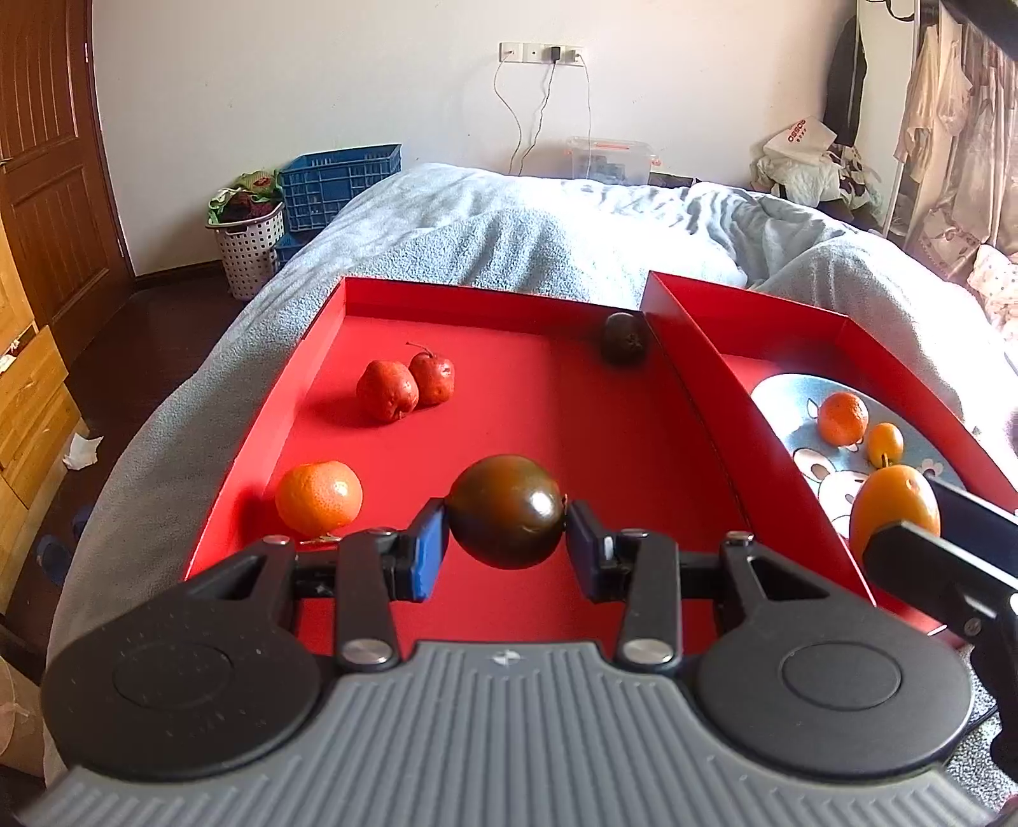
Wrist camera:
1. If the white laundry basket at (x=245, y=245) were shoved to the left across the picture, would it head toward the middle or the edge?
The edge
2. If this image were projected onto a see-through screen, is the blue crate at (x=319, y=182) on the right or left for viewers on the projector's side?
Left
